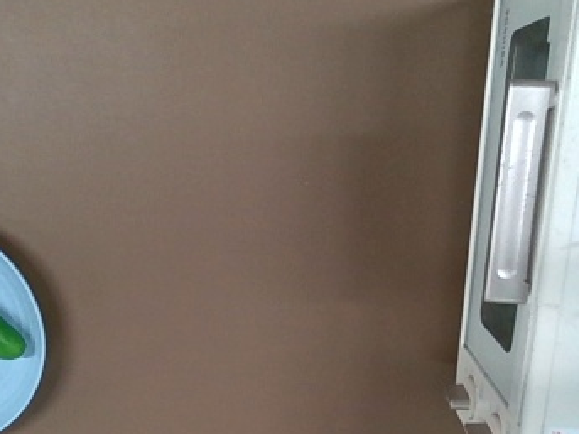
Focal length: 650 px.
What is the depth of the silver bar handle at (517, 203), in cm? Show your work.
Actual span ≈ 13.3 cm
Endpoints: (505, 302), (532, 81)
Apparent span = √((532 − 505)² + (302 − 81)²) = 223 px
Distance from the camera = focal length × actual span ÷ apparent span = 650 × 13.3 ÷ 223 = 38.8 cm
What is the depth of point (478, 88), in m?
0.55
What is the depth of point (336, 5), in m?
0.53
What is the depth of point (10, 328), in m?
0.59
